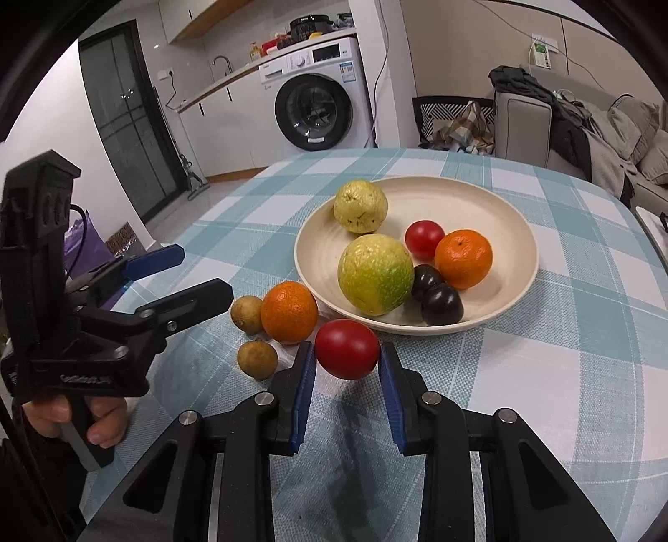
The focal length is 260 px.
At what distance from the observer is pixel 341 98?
1.001m

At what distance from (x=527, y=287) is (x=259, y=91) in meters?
1.738

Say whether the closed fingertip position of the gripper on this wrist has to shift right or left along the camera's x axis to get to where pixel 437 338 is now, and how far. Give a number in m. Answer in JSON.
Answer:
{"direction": "right", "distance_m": 0.057}

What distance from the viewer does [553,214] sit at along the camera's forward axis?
0.212m

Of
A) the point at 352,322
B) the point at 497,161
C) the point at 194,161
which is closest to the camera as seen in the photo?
the point at 352,322

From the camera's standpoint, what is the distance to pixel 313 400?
14.0cm

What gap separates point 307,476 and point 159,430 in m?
0.123

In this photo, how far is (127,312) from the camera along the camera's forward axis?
0.241 m

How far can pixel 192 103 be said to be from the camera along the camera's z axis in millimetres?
1393

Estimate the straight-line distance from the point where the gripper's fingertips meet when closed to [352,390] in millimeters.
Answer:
25

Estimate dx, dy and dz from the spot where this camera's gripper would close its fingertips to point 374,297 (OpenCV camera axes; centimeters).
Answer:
(1.5, -3.1, 1.2)

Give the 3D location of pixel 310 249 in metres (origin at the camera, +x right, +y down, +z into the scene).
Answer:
(-0.029, -0.033, 0.212)

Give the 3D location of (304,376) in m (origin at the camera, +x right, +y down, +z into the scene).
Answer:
(-0.016, 0.034, 0.095)

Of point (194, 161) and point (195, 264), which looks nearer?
point (195, 264)

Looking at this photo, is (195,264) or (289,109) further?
(289,109)

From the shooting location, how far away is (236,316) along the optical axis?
0.168 metres

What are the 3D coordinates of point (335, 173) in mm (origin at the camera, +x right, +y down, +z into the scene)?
(-15, -179, 371)

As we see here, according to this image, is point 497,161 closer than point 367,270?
No

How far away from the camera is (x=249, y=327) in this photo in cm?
16.9

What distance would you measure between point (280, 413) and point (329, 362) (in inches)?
1.63

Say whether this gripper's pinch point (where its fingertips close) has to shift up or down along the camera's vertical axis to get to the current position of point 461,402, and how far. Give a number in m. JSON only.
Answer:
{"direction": "down", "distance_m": 0.026}

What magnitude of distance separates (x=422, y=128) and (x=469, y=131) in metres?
0.346

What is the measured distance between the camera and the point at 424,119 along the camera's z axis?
4.422 ft

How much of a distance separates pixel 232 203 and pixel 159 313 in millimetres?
339

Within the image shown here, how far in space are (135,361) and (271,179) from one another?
1.362ft

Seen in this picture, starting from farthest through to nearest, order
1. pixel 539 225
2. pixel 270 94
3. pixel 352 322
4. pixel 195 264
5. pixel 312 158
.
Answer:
pixel 270 94, pixel 312 158, pixel 195 264, pixel 539 225, pixel 352 322

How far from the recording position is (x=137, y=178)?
148.0cm
